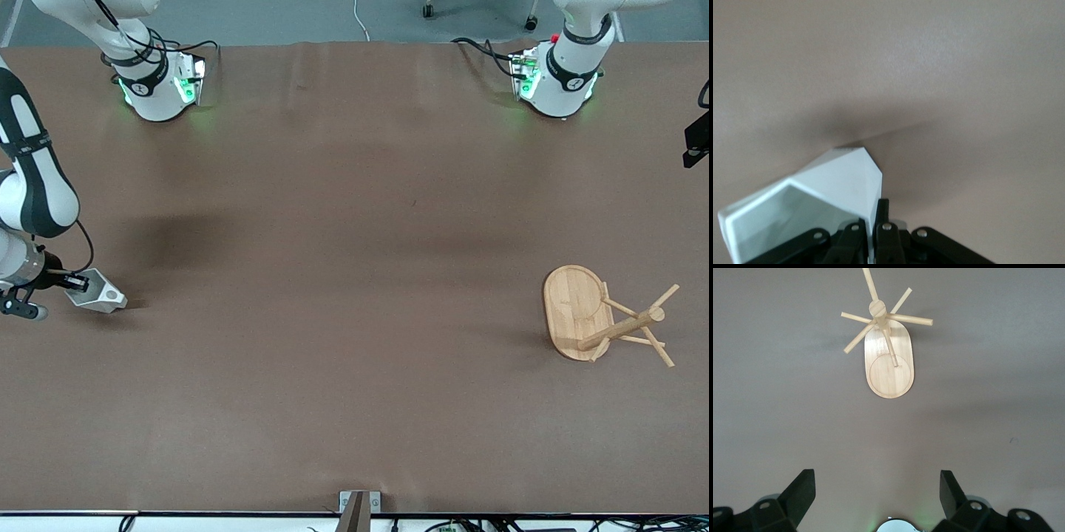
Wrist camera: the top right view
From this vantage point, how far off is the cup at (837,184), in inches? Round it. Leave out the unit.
5

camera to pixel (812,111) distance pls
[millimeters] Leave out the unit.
191

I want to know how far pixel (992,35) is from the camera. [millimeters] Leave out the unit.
173

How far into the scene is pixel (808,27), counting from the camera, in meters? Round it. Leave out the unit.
0.18

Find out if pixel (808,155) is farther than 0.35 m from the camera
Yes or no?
no

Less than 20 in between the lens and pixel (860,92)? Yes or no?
yes

